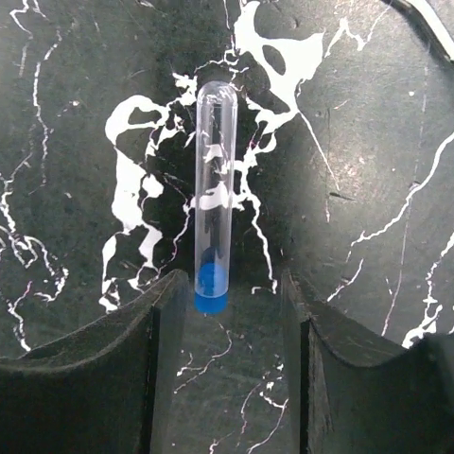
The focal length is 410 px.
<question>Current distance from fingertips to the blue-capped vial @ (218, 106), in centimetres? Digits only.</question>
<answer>6.0</answer>
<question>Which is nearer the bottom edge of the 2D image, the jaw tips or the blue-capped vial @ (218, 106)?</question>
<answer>the jaw tips</answer>
